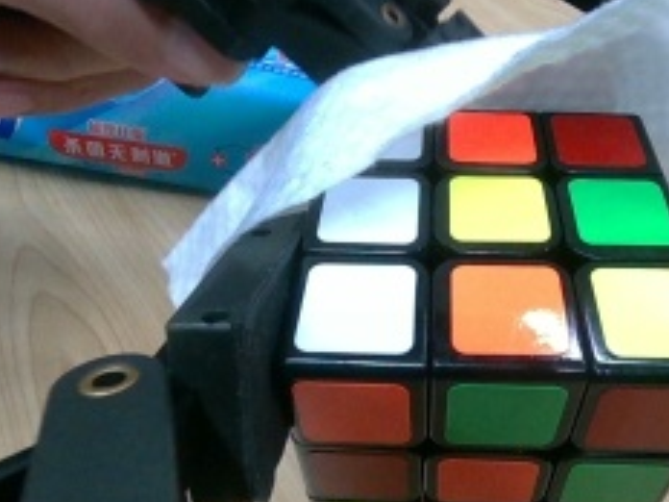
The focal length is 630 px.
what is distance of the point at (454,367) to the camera about 3.0 inches
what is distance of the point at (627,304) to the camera about 3.1 inches
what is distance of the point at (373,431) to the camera about 3.4 inches
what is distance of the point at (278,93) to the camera about 10.6 inches
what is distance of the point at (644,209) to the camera about 3.5 inches
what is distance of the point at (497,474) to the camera about 3.6 inches
